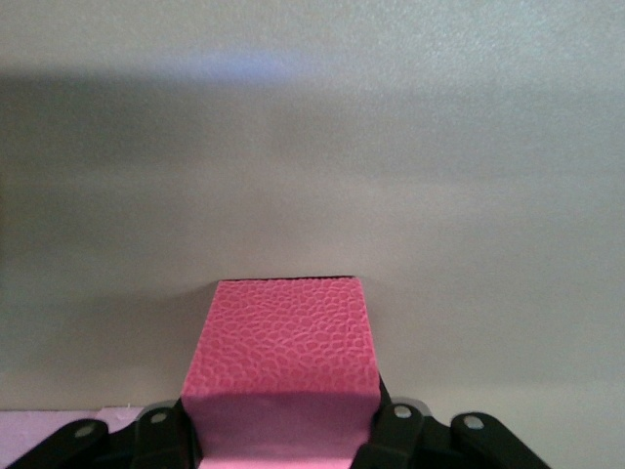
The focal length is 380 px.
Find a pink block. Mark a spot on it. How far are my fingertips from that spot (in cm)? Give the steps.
Where the fingertips would meet: pixel (290, 373), depth ≈ 16.4 cm
Pink block: pixel (280, 386), depth ≈ 11.3 cm
Ahead = object depth - fingertip depth = 11.3 - 16.4 = -5.1 cm
Right of the fingertips ≈ 0.1 cm
Down from the fingertips ≈ -1.5 cm
Straight-line distance = sqrt(ahead^2 + right^2 + down^2) = sqrt((-5.1)^2 + 0.1^2 + (-1.5)^2) = 5.3 cm
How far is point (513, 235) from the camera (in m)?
0.16
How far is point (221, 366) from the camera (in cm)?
12.0
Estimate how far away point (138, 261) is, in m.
0.16
